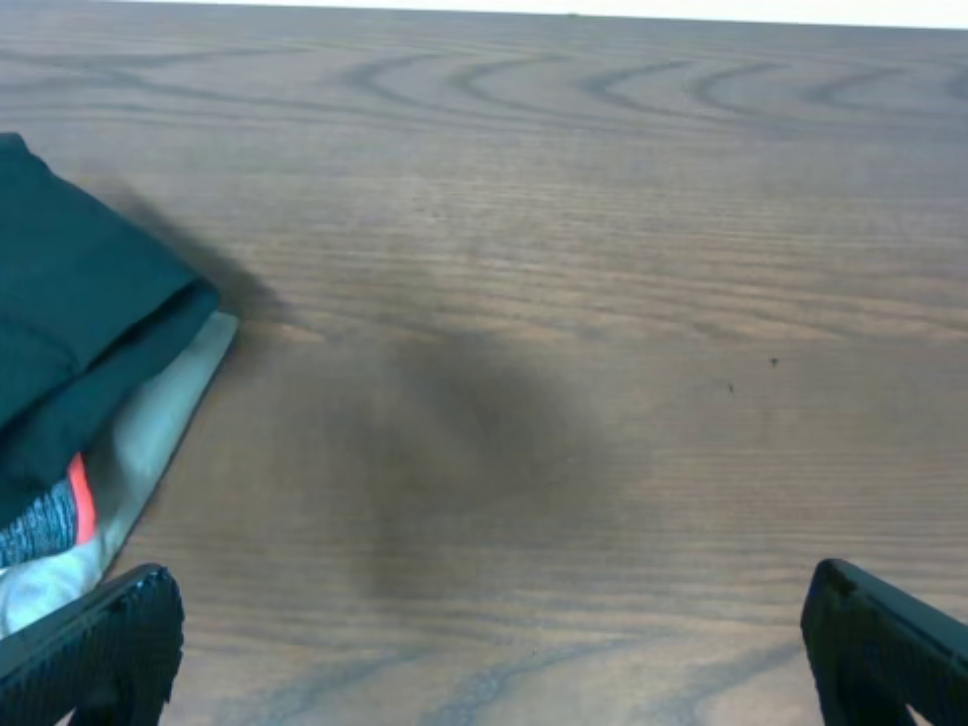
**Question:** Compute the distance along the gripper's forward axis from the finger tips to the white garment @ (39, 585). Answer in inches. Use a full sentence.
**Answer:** Measured along the approach axis, the fingertips are short of the white garment @ (39, 585) by 6.0 in.

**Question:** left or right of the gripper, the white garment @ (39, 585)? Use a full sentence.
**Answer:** Measured against the claw, the white garment @ (39, 585) lies left.

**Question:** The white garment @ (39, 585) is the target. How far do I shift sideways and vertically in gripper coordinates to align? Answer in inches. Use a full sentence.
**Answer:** The sideways and vertical offset from the gripper's axis to the white garment @ (39, 585) is 8.0 in left and 6.0 in down.

